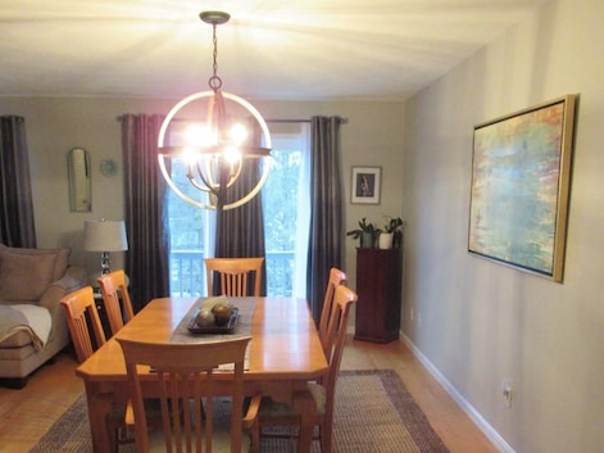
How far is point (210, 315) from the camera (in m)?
2.545
